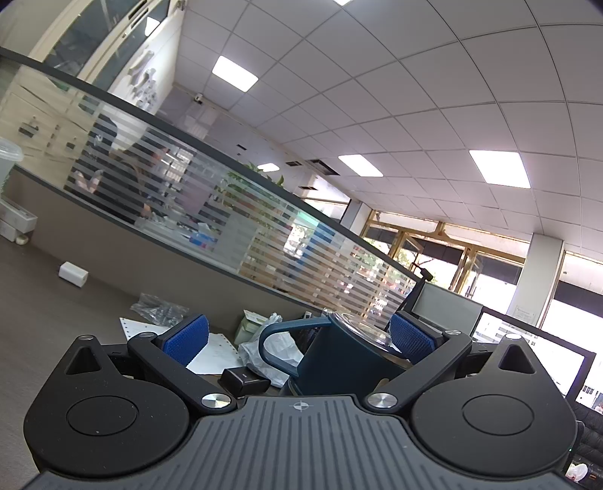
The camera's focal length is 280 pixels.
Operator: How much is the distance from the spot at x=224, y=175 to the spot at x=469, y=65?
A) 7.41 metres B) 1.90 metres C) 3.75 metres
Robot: B
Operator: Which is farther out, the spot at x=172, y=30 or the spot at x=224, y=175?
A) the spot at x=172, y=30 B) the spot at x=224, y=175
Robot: A
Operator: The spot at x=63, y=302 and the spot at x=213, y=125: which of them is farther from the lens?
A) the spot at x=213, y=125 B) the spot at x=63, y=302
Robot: A
